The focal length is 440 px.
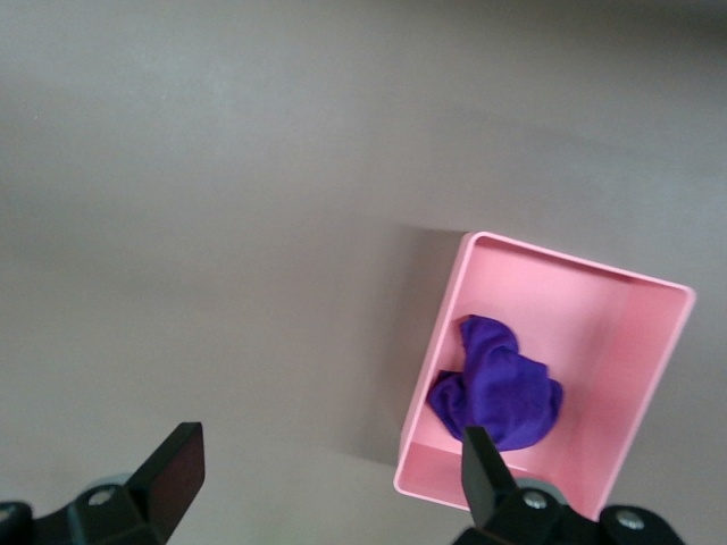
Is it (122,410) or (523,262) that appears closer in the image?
(523,262)

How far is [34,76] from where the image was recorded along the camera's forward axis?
543mm

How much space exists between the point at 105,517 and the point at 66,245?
604mm

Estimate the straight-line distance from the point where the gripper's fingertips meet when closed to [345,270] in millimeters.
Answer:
413

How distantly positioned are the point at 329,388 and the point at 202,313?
0.201m

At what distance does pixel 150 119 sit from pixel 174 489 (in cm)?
53.5

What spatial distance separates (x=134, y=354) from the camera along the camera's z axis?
61.2cm

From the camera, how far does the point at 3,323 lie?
61.4cm

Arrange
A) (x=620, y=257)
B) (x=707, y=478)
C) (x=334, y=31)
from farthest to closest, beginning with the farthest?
1. (x=707, y=478)
2. (x=620, y=257)
3. (x=334, y=31)

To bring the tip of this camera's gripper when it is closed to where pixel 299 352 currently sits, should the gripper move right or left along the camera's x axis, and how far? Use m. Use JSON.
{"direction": "left", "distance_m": 0.080}

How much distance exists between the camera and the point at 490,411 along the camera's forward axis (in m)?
0.528

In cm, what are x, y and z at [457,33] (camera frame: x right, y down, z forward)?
(10.5, -28.0, 50.7)

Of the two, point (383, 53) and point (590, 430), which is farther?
point (590, 430)

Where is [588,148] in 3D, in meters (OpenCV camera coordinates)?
(0.267, -0.152, 0.524)

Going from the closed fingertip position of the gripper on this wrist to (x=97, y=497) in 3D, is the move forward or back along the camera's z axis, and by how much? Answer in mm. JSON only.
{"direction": "back", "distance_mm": 60}

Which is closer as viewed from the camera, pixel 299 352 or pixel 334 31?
pixel 334 31

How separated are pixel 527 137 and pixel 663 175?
17.1cm

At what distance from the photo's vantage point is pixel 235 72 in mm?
529

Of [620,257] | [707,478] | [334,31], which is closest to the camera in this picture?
[334,31]

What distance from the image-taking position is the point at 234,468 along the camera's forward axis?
2.105 ft

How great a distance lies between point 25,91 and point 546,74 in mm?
641

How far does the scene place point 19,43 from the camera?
53.7 centimetres

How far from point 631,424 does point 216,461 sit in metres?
0.551

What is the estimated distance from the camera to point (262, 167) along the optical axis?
54.9cm

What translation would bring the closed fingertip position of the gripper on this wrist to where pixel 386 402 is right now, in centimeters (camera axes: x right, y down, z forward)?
(3.9, 11.8, 44.4)

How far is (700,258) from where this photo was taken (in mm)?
543

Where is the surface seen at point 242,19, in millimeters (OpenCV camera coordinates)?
(-147, -302, 517)
